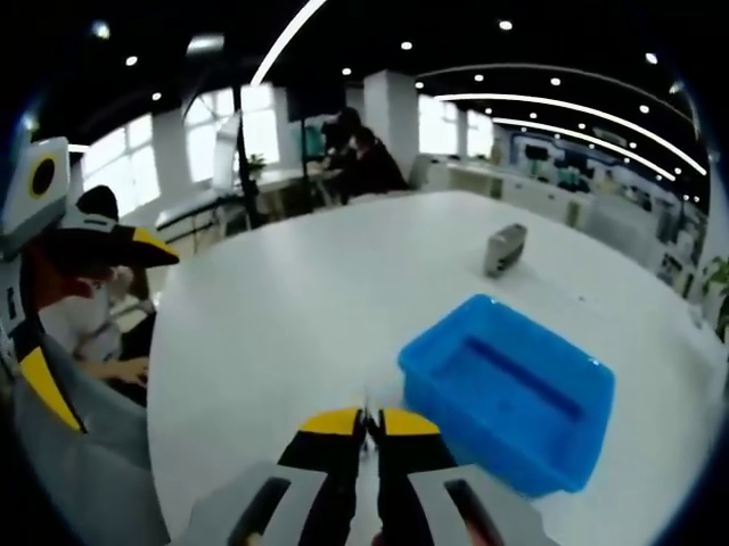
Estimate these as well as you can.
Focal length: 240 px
How far is the spot at pixel (222, 143) located from the spot at pixel (347, 212)? In cm, please.
It's about 50.0 cm.
Estimate depth: the spot at pixel (347, 212). In cm, please.
Approximately 67.6 cm.
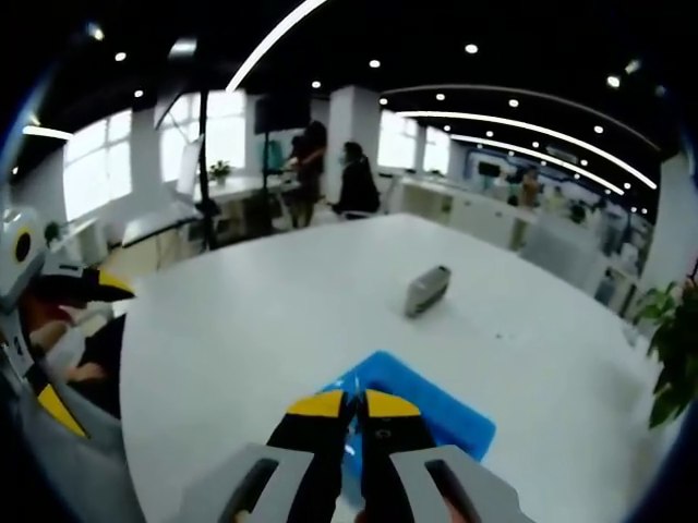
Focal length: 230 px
How far is the spot at pixel (340, 270) located from the spot at pixel (438, 210)? In cm, please.
It's about 323.1 cm.
Estimate depth: the spot at pixel (418, 339). In cm, please.
Approximately 35.6 cm.
